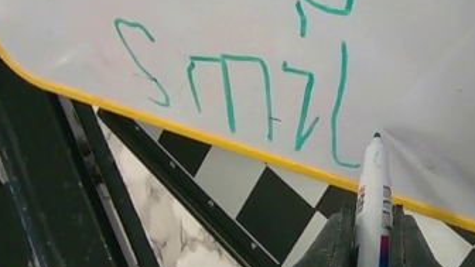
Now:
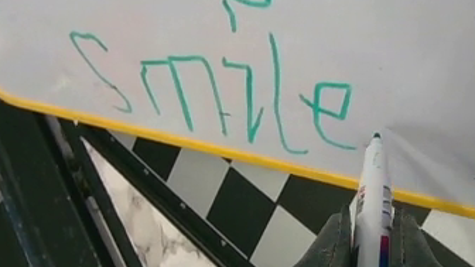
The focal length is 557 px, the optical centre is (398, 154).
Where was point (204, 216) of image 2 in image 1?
[234, 217]
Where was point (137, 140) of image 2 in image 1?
[164, 133]
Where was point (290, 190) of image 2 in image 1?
[328, 200]
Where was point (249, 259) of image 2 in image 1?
[281, 264]
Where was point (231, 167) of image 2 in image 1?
[266, 170]
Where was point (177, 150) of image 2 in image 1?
[207, 147]
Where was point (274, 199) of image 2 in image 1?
[312, 208]
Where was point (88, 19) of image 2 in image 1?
[137, 4]
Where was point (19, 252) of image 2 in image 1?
[21, 236]
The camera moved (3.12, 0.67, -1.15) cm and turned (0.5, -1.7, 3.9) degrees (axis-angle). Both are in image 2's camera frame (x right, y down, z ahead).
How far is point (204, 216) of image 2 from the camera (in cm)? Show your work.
Match in image 1: (234, 217)
Lens distortion: small
Without the rotation = (234, 217) rotated by (-0.5, 1.7, -3.9) degrees = (256, 232)
Shift in x = 256 − 204 = 52 px
Pixels from centre = 256 − 398 = -142 px
Depth = (focal length × move right − pixels from centre × move ahead) ÷ shift = (557 × 3.12 − (-142) × (-1.15)) ÷ 52 = (1737.84 − 163.3) ÷ 52 = 1574.54 ÷ 52 = 30.3 cm
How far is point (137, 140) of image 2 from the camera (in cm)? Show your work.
Match in image 1: (164, 133)
Lens distortion: small
Without the rotation = (164, 133) rotated by (-0.5, 1.7, -3.9) degrees = (183, 153)
Shift in x = 183 − 137 = 46 px
Pixels from centre = 183 − 398 = -215 px
Depth = (focal length × move right − pixels from centre × move ahead) ÷ shift = (557 × 3.12 − (-215) × (-1.15)) ÷ 46 = (1737.84 − 247.25) ÷ 46 = 1490.59 ÷ 46 = 32.4 cm
